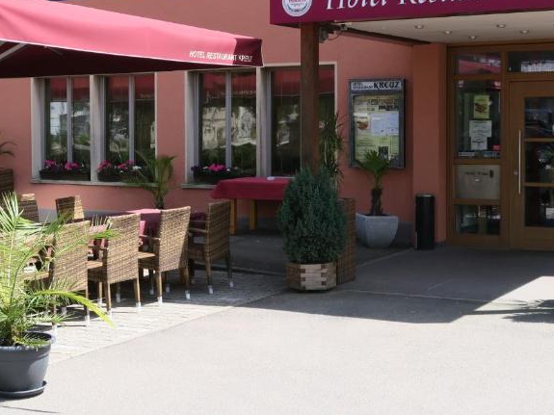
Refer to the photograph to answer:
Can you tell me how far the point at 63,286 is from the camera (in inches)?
318

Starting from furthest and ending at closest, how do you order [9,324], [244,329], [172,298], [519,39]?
[519,39], [172,298], [244,329], [9,324]

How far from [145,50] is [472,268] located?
4.72 meters

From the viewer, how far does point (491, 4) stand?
859cm

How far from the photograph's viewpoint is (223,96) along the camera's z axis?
48.1 feet

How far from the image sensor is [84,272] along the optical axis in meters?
8.47

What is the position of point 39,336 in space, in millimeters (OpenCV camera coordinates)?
(-1517, 826, 6234)

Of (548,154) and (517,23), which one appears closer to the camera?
(517,23)

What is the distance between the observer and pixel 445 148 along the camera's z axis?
12809 millimetres

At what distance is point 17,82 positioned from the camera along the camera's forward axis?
1621 cm

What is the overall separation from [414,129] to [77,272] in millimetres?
5857

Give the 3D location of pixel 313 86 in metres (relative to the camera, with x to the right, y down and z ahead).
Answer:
(0.37, -1.22, 9.82)

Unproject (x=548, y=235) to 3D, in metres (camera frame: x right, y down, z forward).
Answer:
(3.39, 0.34, 12.37)

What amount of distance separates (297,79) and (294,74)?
9cm

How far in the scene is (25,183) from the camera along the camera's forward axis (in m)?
16.3

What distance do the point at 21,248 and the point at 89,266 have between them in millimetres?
2462

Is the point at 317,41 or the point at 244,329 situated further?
the point at 317,41

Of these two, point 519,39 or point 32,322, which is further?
point 519,39

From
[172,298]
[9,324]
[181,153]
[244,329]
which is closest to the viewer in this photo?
[9,324]

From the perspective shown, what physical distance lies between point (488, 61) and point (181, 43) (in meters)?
4.94

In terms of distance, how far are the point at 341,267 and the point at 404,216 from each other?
319cm

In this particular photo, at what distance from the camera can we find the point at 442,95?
12.7 m

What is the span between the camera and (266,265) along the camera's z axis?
11522 millimetres
